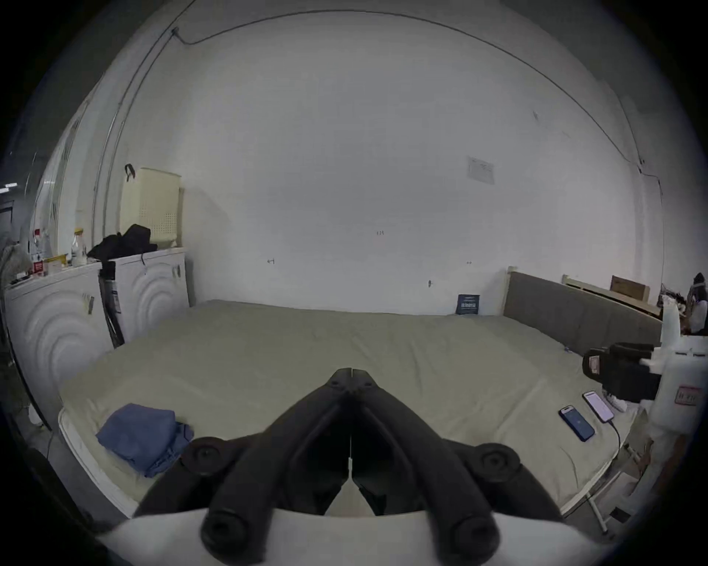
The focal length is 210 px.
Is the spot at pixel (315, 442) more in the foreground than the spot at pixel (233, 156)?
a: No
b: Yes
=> b
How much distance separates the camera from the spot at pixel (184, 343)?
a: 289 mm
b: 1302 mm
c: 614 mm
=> c
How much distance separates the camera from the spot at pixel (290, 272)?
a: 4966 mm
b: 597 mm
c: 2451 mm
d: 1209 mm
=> d
